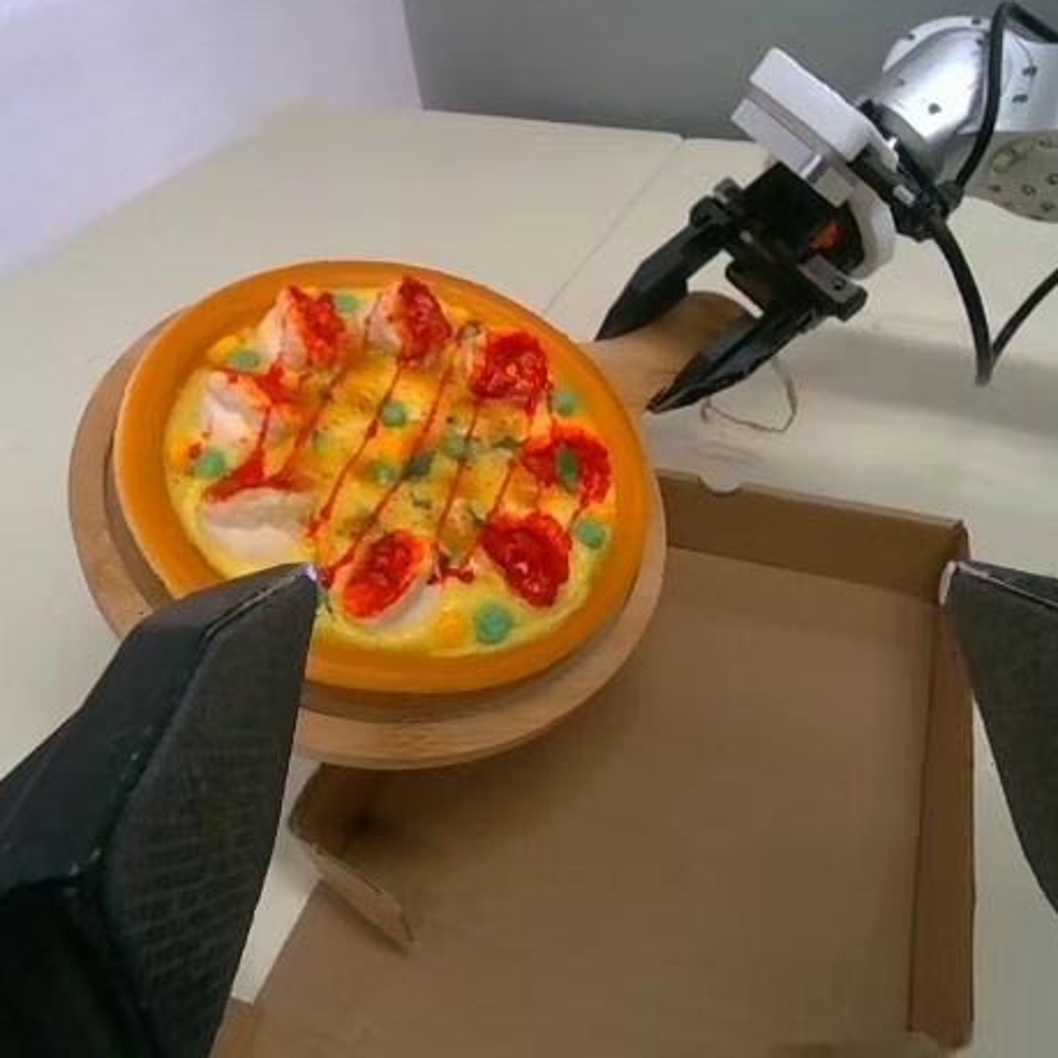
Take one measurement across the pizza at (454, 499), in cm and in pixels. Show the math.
Physical size ≈ 14.4 cm
Endpoints: (187, 377), (598, 565)
Size in pixels = √((598 − 187)² + (565 − 377)²) = 452 px
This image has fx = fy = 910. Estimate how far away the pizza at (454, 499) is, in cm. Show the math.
Distance = focal length × physical size ÷ size in pixels = 910 × 14.4 ÷ 452 = 29.0 cm
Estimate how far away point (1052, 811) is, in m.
0.081
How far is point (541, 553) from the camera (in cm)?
28.3
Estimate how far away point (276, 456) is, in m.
0.276
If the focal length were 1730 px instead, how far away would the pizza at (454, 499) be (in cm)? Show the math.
Distance = focal length × physical size ÷ size in pixels = 1730 × 14.4 ÷ 452 = 55.1 cm
